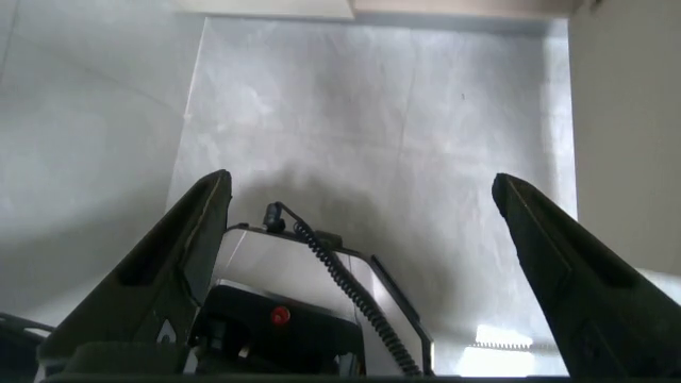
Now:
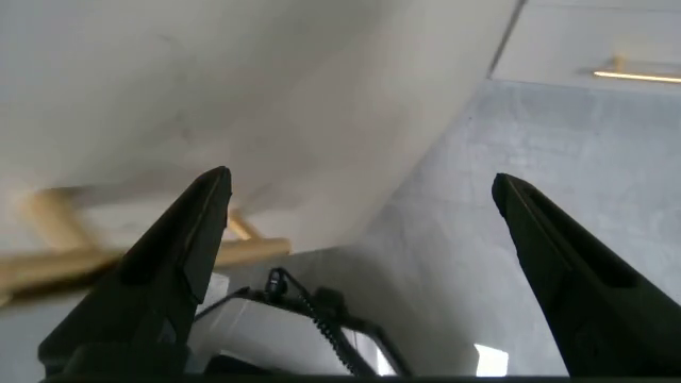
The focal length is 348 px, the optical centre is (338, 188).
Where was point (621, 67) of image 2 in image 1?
out of view
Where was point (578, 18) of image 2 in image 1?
out of view
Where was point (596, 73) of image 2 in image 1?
out of view
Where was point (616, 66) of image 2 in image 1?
out of view
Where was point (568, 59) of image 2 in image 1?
out of view
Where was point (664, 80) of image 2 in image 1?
out of view
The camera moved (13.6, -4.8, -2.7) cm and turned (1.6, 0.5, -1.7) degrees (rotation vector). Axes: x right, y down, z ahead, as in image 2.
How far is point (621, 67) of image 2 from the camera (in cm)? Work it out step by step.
Same point in image 1: out of view, so can't triangulate
Depth ≈ 53.7 cm
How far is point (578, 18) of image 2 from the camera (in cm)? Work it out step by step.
Same point in image 1: out of view, so can't triangulate
Depth ≈ 44.8 cm
